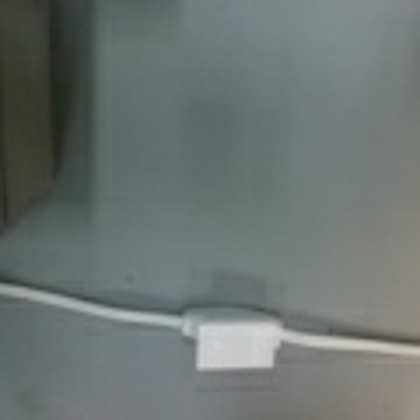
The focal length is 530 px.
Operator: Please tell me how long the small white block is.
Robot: 4.9 cm
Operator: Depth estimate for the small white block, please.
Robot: 29.6 cm
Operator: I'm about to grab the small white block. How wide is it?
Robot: 3.3 cm
